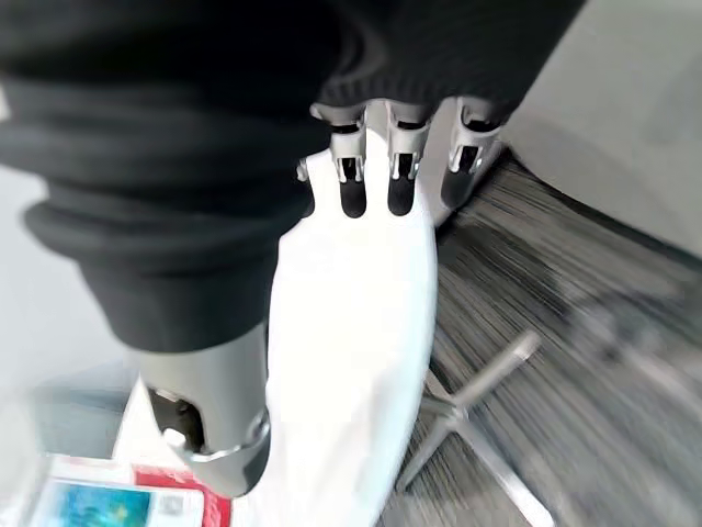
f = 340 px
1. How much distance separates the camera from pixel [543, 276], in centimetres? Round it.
68 centimetres
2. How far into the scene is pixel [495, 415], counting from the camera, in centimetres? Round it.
64 centimetres
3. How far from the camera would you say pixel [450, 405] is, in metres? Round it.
0.67 metres
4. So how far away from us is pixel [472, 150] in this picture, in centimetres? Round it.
15 centimetres
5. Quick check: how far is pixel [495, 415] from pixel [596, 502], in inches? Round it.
7 inches
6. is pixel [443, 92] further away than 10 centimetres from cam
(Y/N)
N
